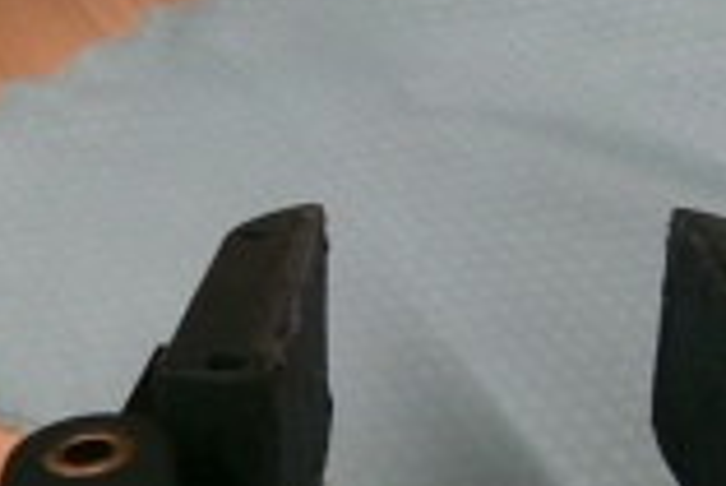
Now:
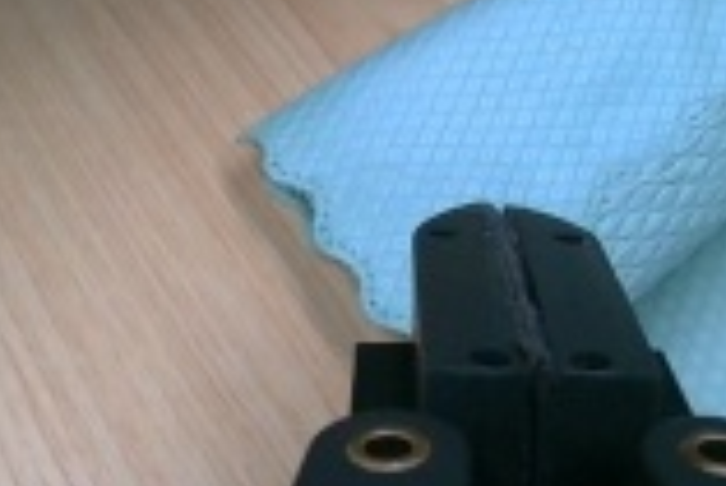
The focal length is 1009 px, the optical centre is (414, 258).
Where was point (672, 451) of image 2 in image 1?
on the gripper
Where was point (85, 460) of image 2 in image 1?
out of view
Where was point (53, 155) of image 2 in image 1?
out of view
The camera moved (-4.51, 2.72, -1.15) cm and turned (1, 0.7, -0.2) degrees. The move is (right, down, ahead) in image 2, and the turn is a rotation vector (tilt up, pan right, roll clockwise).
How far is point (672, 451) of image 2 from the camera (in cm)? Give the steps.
Same point in image 1: it moves with the camera, so can't triangulate
Depth ≈ 7.2 cm
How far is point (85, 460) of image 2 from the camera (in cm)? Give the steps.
Same point in image 1: out of view, so can't triangulate
Depth ≈ 13.2 cm
